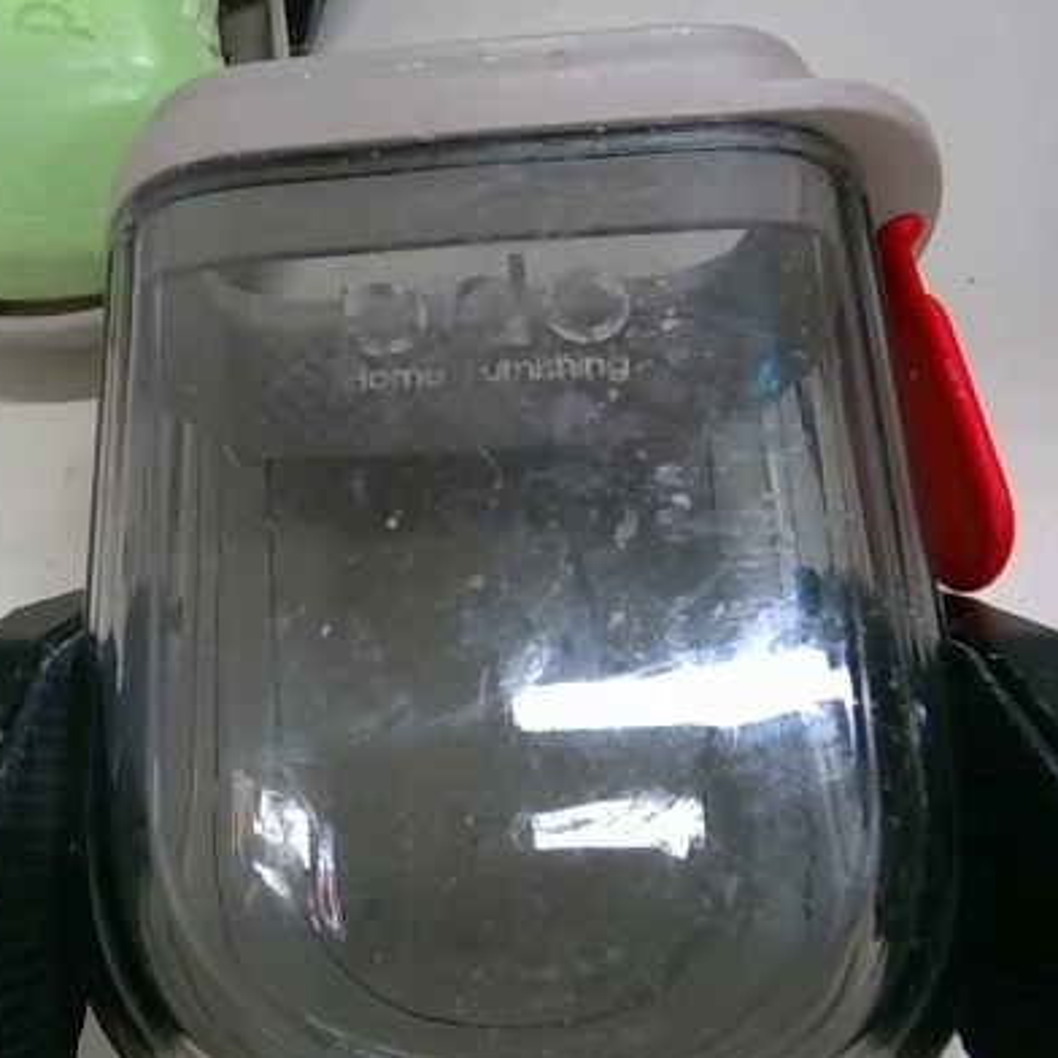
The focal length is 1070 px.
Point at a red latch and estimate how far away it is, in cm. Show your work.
Location: (954, 435)
Edge pixels: (901, 216), (984, 588)
Span in the image = √((984 - 901)² + (588 - 216)²) = 381 px
Actual span ≈ 3.3 cm
Depth = focal length × actual span / span in the image = 1070 × 3.3 / 381 = 9.3 cm
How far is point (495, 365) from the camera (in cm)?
8.3
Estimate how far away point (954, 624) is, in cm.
8.1
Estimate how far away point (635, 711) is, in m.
0.074
